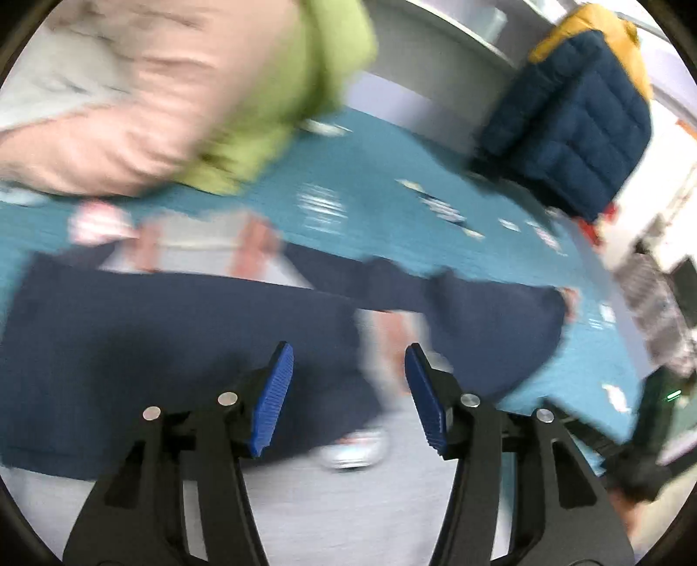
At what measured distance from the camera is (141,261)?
17.0 centimetres

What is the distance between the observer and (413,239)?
1.133 feet

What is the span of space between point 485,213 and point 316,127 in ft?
1.33

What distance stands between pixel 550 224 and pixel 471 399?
978 millimetres

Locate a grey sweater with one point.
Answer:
(348, 513)

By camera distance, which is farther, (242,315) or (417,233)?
(417,233)

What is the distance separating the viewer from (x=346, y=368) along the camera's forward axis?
7.52 inches

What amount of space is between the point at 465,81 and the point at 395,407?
0.93 metres

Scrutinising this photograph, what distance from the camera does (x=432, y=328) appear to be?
0.25 m

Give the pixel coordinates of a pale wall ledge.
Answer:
(436, 51)

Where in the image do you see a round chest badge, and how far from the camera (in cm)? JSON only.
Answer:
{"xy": [353, 452], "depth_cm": 15.5}

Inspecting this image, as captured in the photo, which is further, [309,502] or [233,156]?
[233,156]

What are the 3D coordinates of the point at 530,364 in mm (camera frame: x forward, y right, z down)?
(270, 232, 108)

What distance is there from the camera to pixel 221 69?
0.543ft

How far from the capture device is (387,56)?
581 millimetres

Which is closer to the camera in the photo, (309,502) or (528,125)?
(309,502)

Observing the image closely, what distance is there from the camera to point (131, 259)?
167 mm

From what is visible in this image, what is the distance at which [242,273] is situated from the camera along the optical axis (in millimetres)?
206

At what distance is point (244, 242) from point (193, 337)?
0.313 ft

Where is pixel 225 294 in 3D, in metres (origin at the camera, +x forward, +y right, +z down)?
(0.187, -0.094, 0.010)
